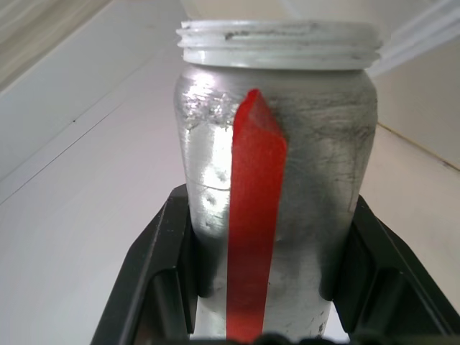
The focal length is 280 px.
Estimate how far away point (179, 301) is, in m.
0.063
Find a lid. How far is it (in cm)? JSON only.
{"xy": [305, 50], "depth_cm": 5.3}
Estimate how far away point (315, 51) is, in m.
0.053
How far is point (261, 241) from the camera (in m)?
0.061
